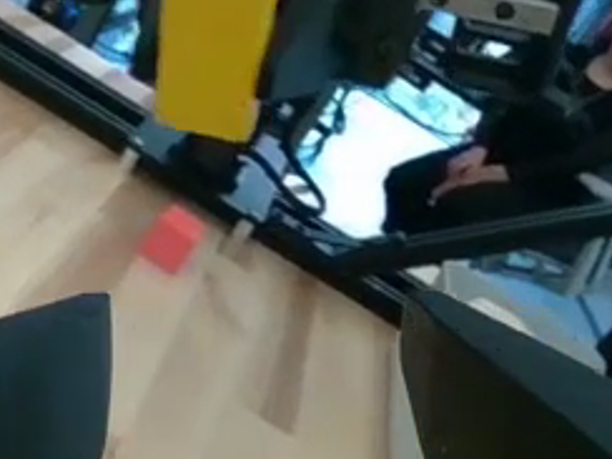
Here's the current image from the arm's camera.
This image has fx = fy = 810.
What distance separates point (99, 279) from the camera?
0.495 meters
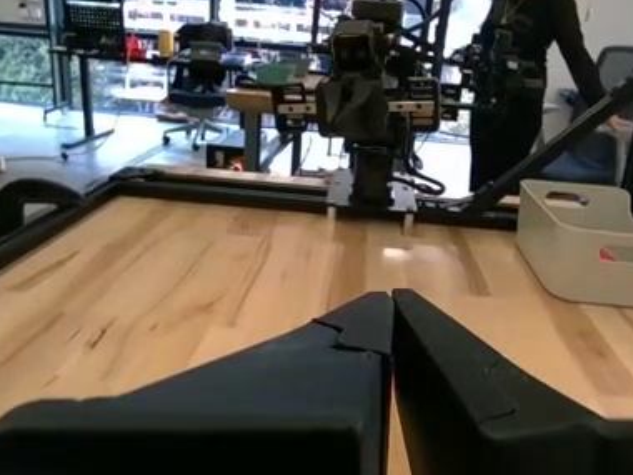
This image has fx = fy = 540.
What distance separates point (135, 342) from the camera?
0.444 meters
